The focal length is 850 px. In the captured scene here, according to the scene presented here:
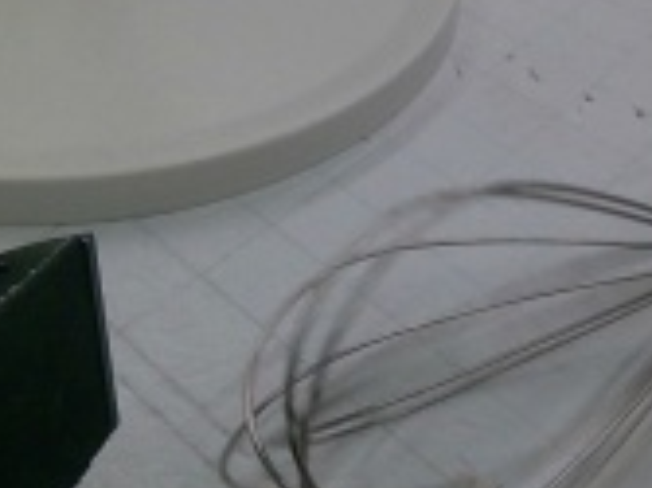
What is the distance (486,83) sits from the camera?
222mm

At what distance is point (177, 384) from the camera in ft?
0.52

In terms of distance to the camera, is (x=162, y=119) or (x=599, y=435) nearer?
(x=599, y=435)

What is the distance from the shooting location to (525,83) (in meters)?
0.22

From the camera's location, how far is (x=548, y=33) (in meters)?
0.24

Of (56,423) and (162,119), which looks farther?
(162,119)

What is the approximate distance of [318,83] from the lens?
0.20 meters

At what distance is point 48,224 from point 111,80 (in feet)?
0.13

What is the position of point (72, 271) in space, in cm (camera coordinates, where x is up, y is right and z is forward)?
(-0.3, -2.6, 9.1)

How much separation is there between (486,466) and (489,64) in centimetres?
12.0

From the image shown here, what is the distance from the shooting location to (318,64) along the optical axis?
207 mm

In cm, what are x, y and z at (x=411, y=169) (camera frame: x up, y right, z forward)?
(1.8, 2.1, 19.9)

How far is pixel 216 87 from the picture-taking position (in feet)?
0.66

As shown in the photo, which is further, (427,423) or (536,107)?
(536,107)

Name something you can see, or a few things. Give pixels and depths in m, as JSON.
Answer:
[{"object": "whisk", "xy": [482, 345], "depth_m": 0.166}]

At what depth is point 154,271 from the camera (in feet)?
0.58

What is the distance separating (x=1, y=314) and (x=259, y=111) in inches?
4.80

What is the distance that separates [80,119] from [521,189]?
10.0 centimetres
